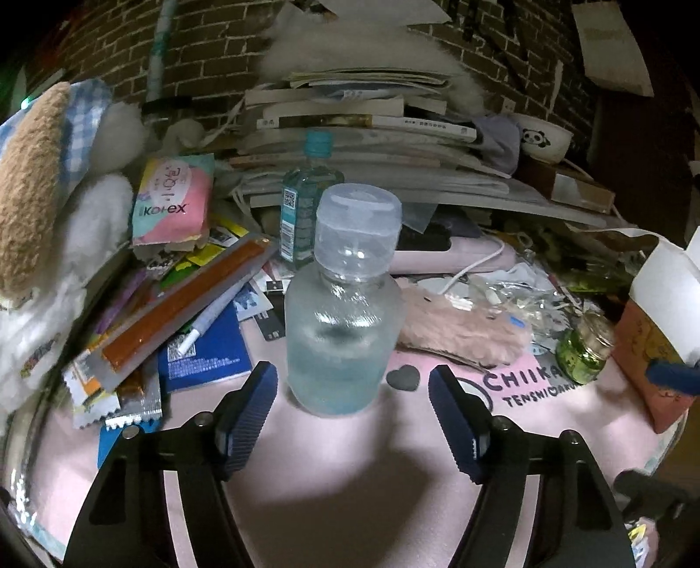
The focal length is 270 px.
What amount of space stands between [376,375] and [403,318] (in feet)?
0.086

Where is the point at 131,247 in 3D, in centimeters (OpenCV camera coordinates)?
(-16.8, -3.9, 15.4)

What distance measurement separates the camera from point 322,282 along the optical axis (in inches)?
3.61

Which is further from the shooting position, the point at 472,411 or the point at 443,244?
the point at 443,244

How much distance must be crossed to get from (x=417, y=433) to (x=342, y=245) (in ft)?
0.349

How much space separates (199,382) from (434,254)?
206 mm

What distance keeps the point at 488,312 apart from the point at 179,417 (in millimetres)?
191

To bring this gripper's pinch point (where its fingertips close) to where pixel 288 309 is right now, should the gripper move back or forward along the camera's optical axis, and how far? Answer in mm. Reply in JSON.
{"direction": "back", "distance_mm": 33}

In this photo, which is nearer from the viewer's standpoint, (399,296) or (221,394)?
(399,296)

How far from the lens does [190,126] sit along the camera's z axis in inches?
10.68

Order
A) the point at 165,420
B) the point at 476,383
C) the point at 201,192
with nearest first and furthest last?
1. the point at 165,420
2. the point at 476,383
3. the point at 201,192

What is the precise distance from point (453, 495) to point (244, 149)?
34.2cm

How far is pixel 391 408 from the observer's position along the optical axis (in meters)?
0.137

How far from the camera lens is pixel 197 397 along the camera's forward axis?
0.122 meters

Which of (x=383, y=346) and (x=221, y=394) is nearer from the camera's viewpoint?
(x=383, y=346)

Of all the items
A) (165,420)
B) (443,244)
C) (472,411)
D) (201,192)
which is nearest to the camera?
(472,411)

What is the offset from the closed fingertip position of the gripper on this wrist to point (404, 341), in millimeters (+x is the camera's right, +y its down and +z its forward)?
(33, -9, 29)

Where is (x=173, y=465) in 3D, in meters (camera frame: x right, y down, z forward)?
(-0.051, 0.049, 0.054)

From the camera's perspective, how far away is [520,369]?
168 millimetres

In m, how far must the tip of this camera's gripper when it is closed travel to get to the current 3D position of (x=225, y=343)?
0.079

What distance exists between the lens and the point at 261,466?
0.335 feet

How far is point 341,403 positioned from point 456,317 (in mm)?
88

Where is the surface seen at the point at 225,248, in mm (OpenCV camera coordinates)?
(-106, -43, 210)

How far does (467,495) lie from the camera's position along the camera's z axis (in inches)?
3.86

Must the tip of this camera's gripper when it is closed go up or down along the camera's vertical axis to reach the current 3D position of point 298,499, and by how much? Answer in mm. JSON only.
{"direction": "down", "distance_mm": 54}

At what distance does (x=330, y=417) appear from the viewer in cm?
12.9

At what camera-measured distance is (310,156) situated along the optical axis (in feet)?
0.572
